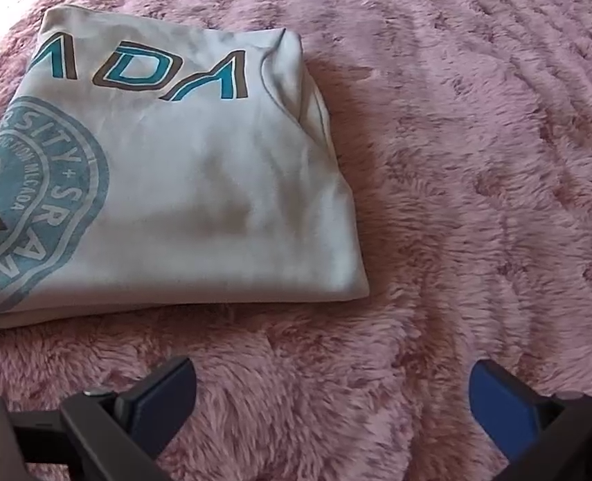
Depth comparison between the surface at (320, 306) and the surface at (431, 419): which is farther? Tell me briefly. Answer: the surface at (320, 306)
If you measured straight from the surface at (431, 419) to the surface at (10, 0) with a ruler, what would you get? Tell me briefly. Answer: Looks like 0.664 metres.
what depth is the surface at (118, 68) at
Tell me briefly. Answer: Roughly 0.395 metres.
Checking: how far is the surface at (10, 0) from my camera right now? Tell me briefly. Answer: Depth: 0.543 metres.
